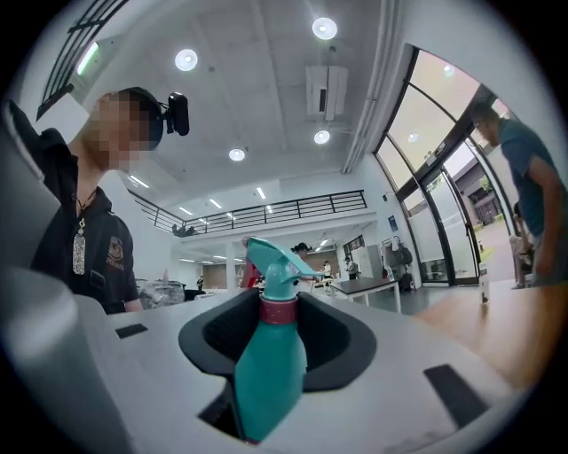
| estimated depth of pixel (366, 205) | 4.07 meters |
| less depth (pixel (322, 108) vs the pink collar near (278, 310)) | the pink collar near (278, 310) |
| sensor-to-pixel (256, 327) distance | 0.10 meters |
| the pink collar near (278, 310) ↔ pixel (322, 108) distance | 4.29 meters |
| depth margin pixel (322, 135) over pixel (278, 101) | 0.97 meters |
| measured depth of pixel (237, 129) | 3.16 meters |
